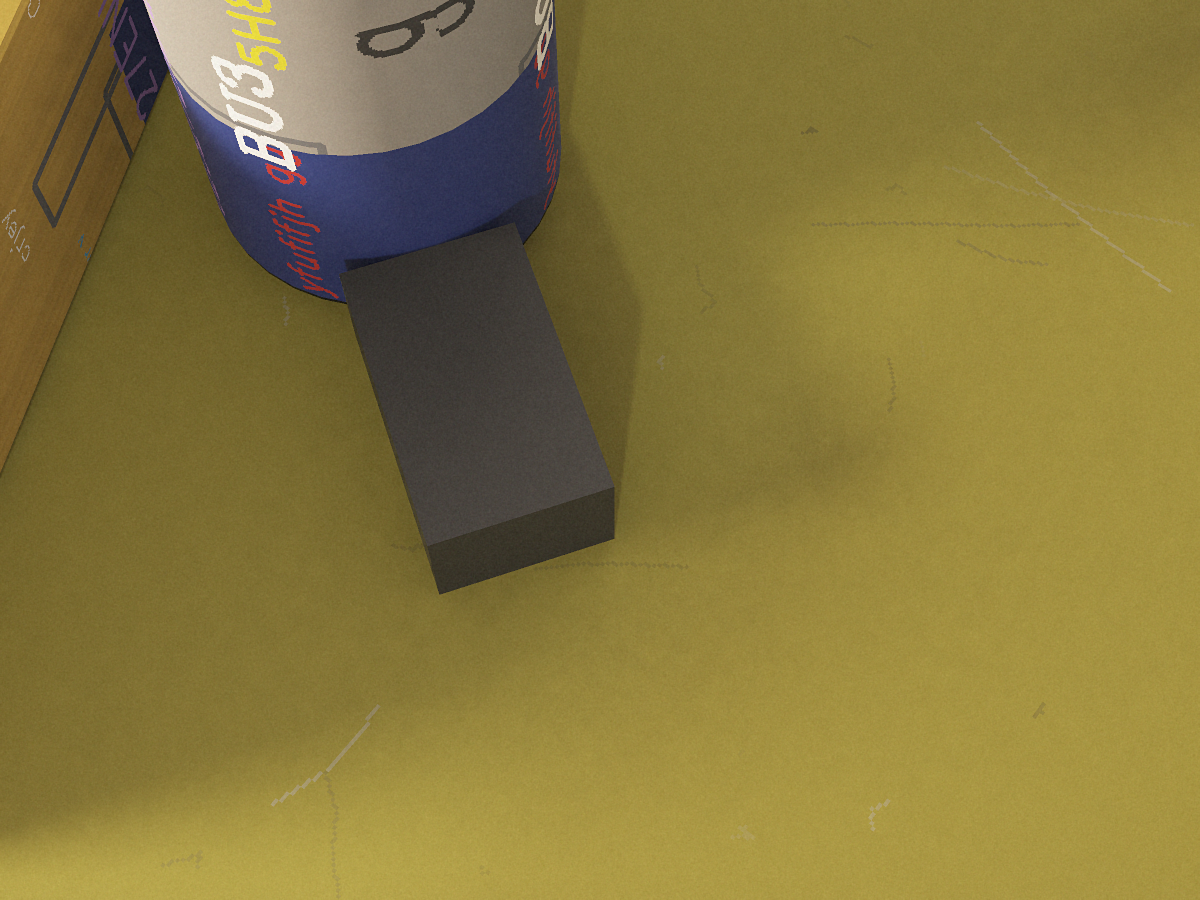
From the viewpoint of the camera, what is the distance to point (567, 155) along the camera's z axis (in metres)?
0.35

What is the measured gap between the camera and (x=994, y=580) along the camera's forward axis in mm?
309

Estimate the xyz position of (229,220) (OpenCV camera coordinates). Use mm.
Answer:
(-68, -42, 328)

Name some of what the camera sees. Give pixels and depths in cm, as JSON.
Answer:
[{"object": "block", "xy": [480, 407], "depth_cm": 29.9}]

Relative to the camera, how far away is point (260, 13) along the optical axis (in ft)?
0.83

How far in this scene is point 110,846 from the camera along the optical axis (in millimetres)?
291

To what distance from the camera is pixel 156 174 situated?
34.5 cm

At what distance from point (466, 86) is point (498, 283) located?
0.04 metres

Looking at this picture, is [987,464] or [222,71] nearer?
[222,71]

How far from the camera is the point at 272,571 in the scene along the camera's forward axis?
311mm

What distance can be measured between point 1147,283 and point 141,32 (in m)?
0.19

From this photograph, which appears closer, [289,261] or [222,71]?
[222,71]

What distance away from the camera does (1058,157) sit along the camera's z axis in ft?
1.13

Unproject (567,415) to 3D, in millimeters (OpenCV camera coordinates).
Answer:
(-5, -6, 298)

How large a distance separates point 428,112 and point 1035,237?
0.12m

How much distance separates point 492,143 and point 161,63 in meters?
0.09

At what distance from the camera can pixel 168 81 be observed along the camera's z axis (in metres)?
0.35

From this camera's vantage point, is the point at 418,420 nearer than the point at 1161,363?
Yes
